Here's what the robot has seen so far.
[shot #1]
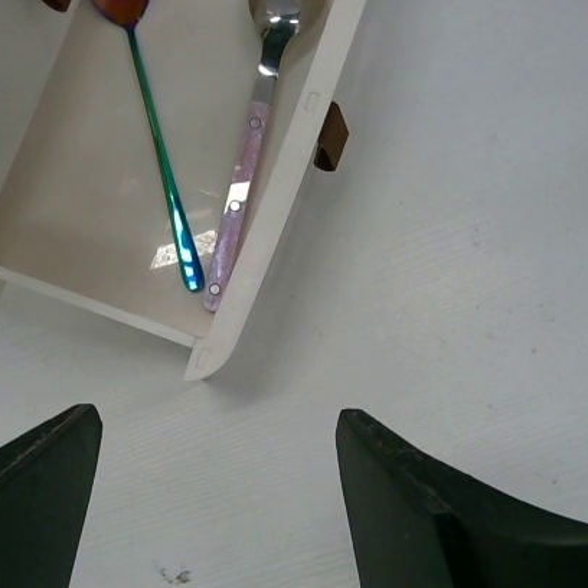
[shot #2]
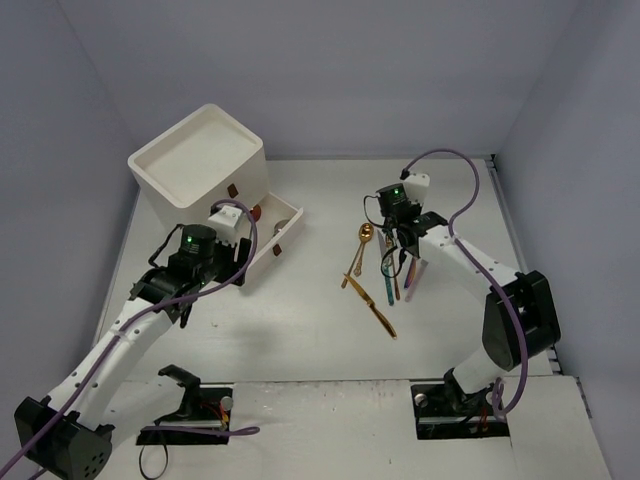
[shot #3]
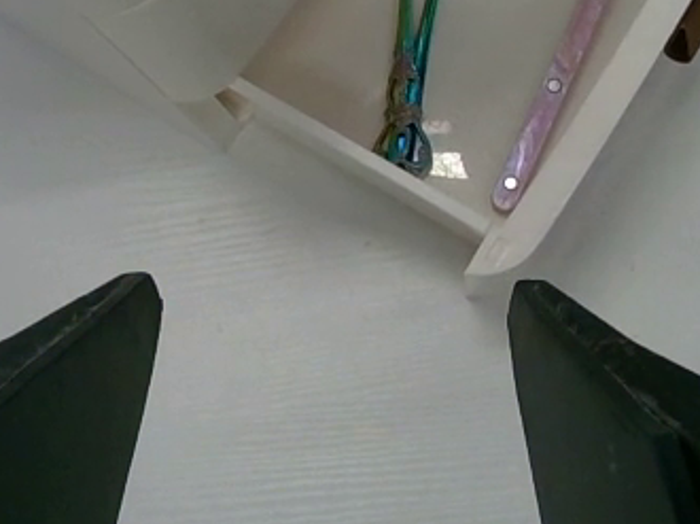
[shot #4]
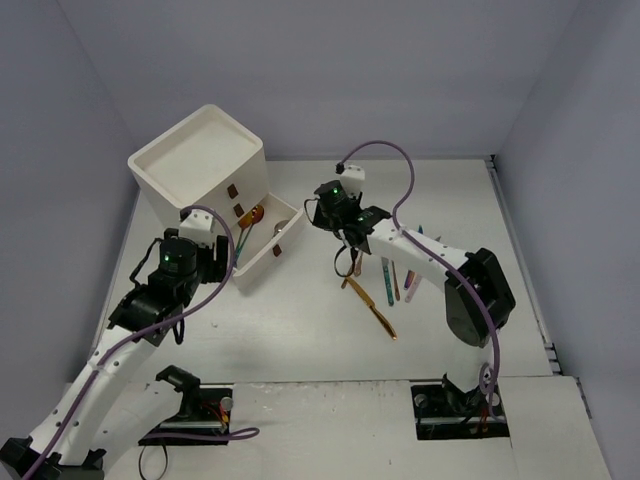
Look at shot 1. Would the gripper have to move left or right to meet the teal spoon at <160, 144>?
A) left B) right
A) left
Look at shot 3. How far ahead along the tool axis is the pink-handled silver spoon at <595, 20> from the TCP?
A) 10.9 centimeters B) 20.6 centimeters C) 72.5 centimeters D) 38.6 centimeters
B) 20.6 centimeters
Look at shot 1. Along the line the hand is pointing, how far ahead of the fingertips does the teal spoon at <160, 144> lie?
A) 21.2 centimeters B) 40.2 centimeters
A) 21.2 centimeters
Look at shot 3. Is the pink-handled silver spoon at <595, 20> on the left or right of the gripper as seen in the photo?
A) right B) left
A) right
